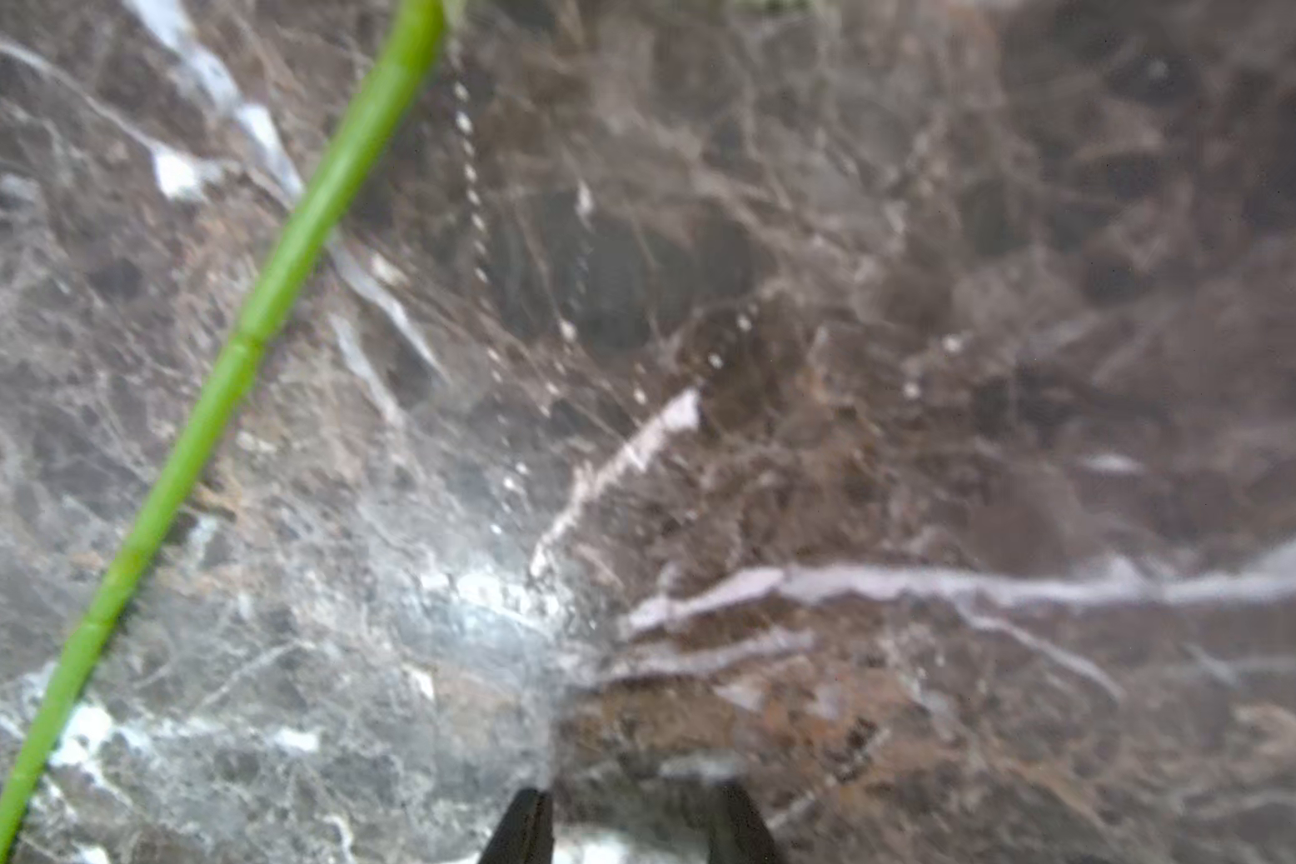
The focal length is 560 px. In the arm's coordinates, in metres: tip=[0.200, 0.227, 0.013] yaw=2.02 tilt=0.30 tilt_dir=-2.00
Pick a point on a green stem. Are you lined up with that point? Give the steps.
Green stem: pixel (381, 102)
Where the gripper would land: (631, 795)
Offset right in the picture ≈ -0.035 m
Offset up in the picture ≈ 0.102 m
Picture right, in the arm's axes = (cos(yaw), sin(yaw)) = (cos(2.02), sin(2.02)) = (-0.434, 0.901)
Picture up, in the arm's axes = (-sin(yaw), cos(yaw)) = (-0.901, -0.434)
Move = offset right × picture right + offset up × picture up = -0.035 × (-0.434, 0.901) + 0.102 × (-0.901, -0.434) = (-0.077, -0.076) m
New position = tip + move = (0.200, 0.227) + (-0.077, -0.076) = (0.123, 0.151) m
Distance to move = √((-0.077)² + (-0.076)²) = 0.108 m
Lined up (within 0.02 m)? 0.108 ≥ 0.02, so no
